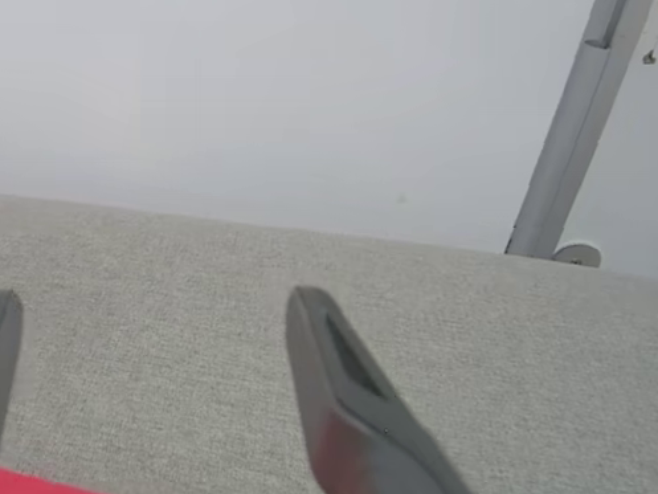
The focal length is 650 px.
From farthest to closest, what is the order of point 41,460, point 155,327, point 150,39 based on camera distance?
1. point 150,39
2. point 155,327
3. point 41,460

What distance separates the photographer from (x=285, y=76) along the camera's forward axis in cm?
55.1

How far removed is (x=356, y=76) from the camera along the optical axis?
0.557 meters

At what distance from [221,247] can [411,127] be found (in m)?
0.251

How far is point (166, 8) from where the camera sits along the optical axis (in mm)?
509

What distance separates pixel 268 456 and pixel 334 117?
1.181 feet

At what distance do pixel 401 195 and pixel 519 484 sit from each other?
352mm

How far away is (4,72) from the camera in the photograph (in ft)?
1.715

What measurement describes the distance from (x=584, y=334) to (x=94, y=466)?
0.271 metres

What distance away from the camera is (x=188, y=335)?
0.322 metres

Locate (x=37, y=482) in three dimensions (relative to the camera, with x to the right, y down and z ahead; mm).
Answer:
(-102, 86, 223)

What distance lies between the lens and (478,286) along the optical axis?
16.43 inches

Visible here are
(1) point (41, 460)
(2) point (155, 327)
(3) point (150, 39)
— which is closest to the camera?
(1) point (41, 460)

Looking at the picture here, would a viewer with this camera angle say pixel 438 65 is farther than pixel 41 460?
Yes

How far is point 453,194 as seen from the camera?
62.3cm

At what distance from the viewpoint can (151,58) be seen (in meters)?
0.531

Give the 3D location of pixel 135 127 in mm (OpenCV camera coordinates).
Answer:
(-169, -107, 563)

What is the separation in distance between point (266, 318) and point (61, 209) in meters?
0.160

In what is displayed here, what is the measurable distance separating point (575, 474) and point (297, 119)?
0.354m

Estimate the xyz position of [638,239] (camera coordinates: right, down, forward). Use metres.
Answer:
(0.280, -0.010, 0.709)

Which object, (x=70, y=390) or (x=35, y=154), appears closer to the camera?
(x=70, y=390)

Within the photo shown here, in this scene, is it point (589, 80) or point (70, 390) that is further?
point (589, 80)

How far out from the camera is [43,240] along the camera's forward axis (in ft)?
1.199
